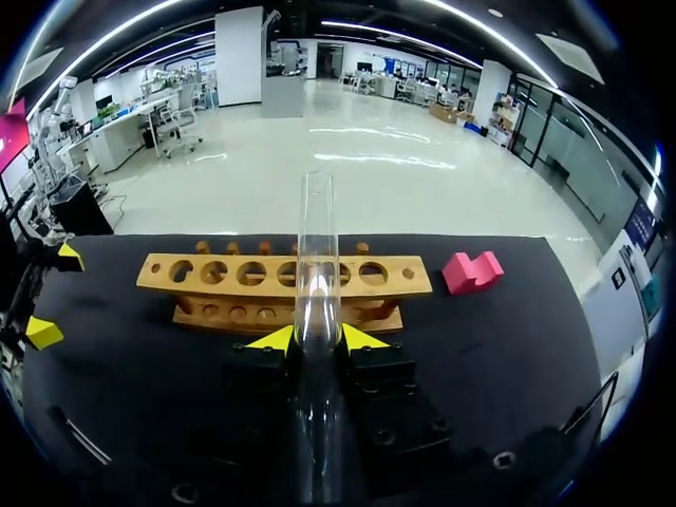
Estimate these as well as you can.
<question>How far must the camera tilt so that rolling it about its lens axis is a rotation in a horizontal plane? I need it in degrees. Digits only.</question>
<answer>42</answer>
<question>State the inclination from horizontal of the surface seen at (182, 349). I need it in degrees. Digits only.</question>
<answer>0</answer>
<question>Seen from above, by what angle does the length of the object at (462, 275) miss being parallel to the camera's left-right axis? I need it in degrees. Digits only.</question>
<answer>7</answer>
